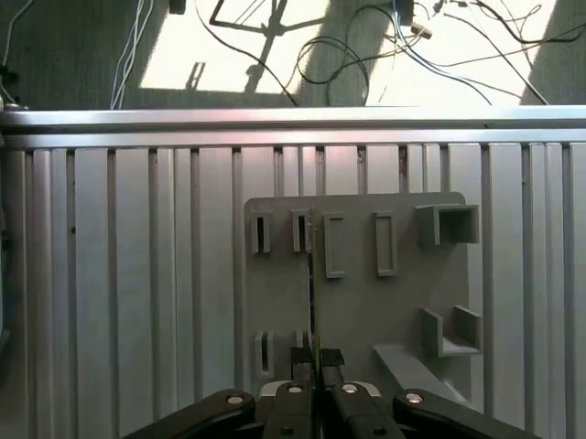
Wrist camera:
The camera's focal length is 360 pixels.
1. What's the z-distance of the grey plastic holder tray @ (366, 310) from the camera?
Depth: 33.5 cm.
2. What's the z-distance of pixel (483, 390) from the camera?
Depth: 34.2 cm.
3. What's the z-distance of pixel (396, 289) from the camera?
Depth: 33.4 cm.
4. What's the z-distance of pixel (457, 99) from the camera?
Depth: 120.1 cm.
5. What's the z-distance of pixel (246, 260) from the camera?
Depth: 33.5 cm.
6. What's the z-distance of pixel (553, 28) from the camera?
Depth: 120.3 cm.
